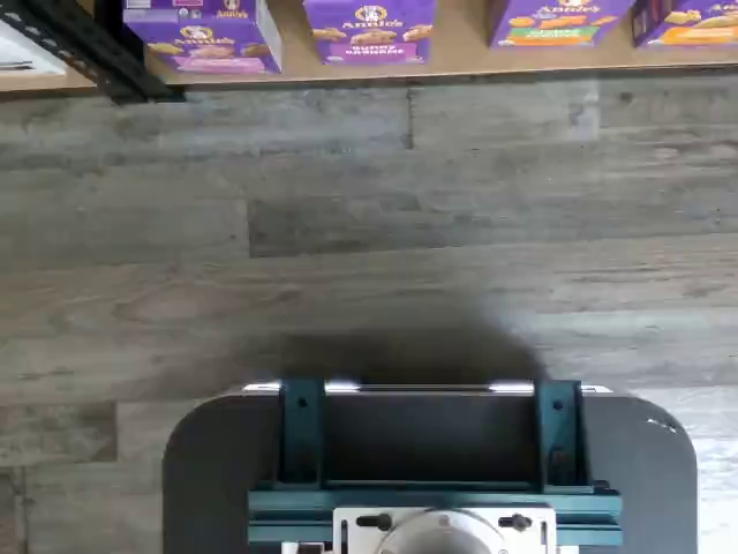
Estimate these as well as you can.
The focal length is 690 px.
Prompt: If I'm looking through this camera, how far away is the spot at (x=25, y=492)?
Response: Roughly 99.7 centimetres

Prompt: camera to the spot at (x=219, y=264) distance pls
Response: Roughly 99.4 centimetres

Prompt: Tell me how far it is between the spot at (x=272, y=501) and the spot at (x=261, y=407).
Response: Roughly 9.7 centimetres

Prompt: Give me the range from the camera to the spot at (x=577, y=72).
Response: Roughly 98.4 centimetres

